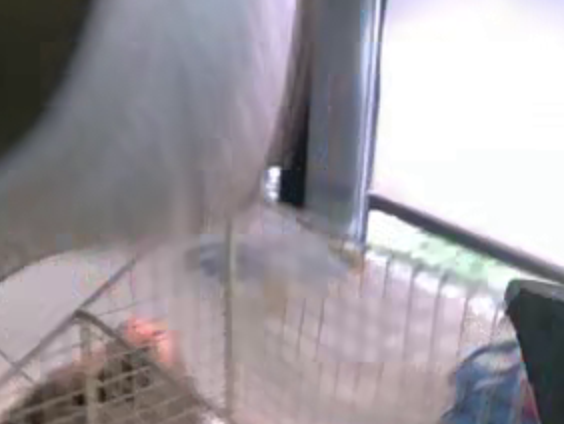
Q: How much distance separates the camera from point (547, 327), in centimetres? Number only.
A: 9.8
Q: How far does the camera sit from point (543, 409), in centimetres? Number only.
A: 9.6
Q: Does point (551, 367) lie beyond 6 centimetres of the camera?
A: yes
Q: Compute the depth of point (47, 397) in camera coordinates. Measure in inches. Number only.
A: 17.3
